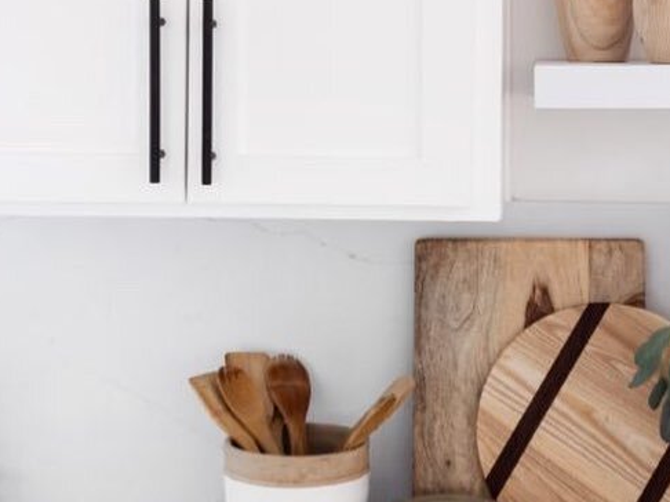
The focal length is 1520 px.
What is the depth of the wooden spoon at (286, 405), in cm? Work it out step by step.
Edge pixels: (281, 354), (306, 454)
True size across the view: about 13.7 cm
Size in the image = sqrt((306 - 281)^2 + (454 - 354)^2) = 103 px
Depth = focal length * true size / size in the image = 1520 * 13.7 / 103 = 202.2 cm
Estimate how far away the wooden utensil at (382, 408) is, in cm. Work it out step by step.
Edge pixels: (412, 378), (345, 450)
True size across the view: about 12.3 cm
Size in the image = sqrt((412 - 345)^2 + (450 - 378)^2) = 98 px
Depth = focal length * true size / size in the image = 1520 * 12.3 / 98 = 190.8 cm
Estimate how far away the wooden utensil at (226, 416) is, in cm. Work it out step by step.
Edge pixels: (199, 374), (246, 452)
True size across the view: about 11.5 cm
Size in the image = sqrt((246 - 199)^2 + (452 - 374)^2) = 91 px
Depth = focal length * true size / size in the image = 1520 * 11.5 / 91 = 192.1 cm
